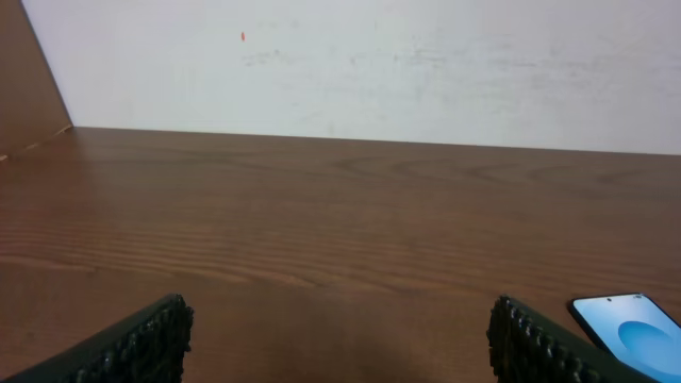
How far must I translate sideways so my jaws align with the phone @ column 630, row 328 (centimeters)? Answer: Right by 23.5cm
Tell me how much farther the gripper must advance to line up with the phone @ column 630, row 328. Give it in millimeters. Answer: Roughly 131mm
